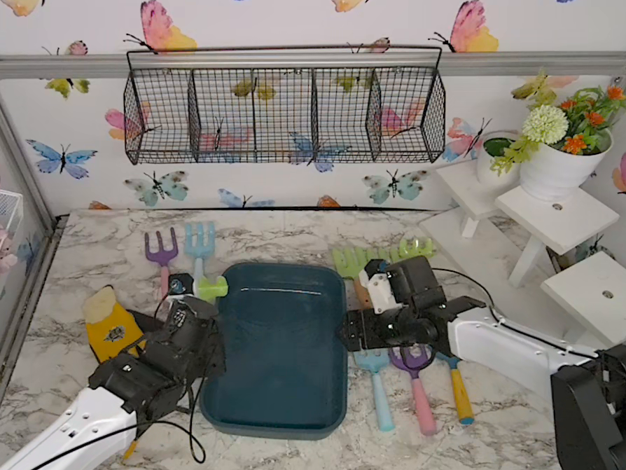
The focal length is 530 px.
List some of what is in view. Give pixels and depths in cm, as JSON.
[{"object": "small white pot", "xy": [495, 140], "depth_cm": 106.3}, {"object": "white flower pot", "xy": [557, 174], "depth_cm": 89.0}, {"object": "artificial flowers", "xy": [580, 125], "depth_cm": 84.1}]
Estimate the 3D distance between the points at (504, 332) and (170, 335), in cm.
38.5
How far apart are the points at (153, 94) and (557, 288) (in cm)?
79.9
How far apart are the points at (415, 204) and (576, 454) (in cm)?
83.1
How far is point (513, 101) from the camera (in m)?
1.04
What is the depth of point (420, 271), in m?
0.76
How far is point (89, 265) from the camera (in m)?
1.16
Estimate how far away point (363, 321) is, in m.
0.84
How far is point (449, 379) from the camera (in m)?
0.97
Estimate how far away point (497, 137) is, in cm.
105.8
